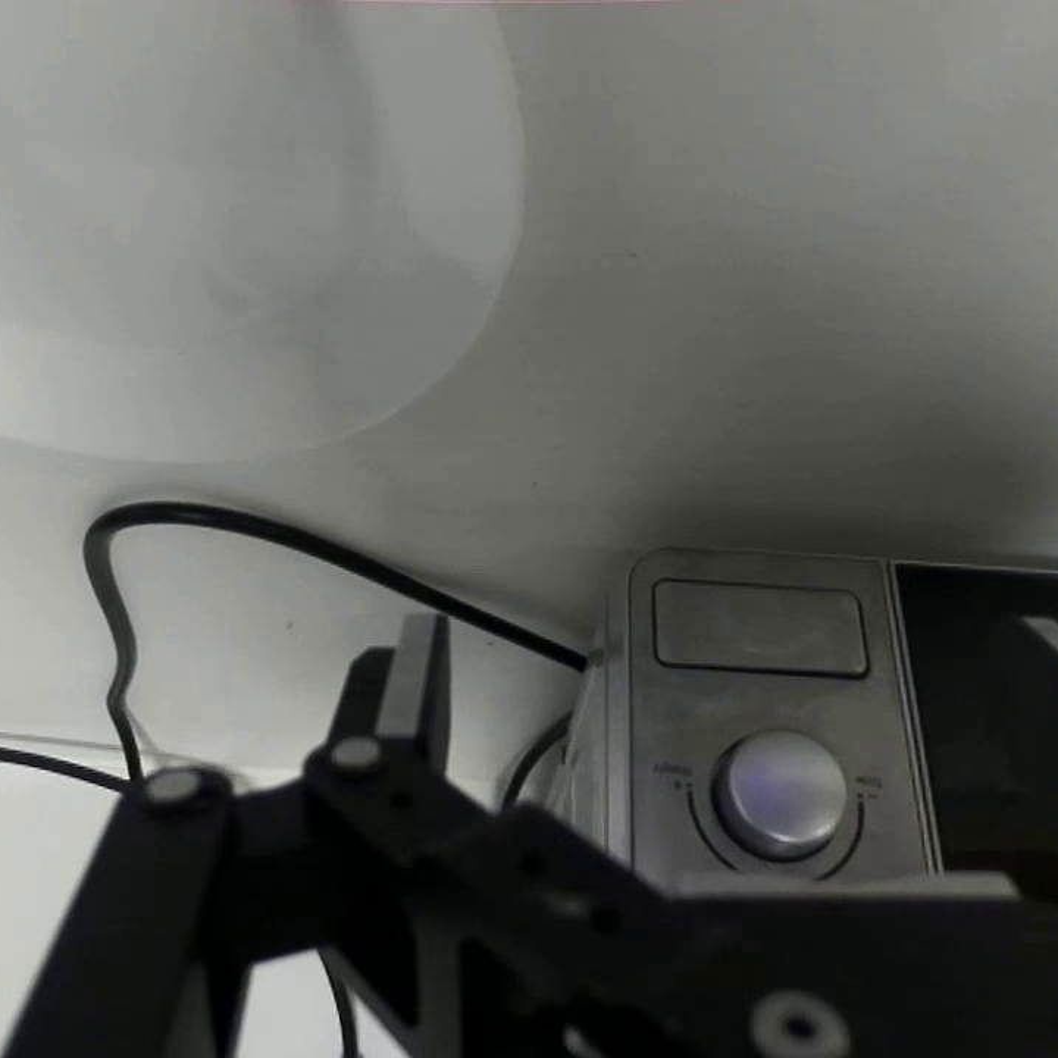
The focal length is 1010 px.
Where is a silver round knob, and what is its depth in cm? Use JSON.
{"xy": [781, 797], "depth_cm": 25.1}
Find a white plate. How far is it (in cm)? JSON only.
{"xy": [180, 354], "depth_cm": 24.7}
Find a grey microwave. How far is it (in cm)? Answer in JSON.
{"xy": [751, 626], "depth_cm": 28.5}
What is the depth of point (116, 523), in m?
0.321
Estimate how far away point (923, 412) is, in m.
0.259
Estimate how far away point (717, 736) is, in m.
0.268
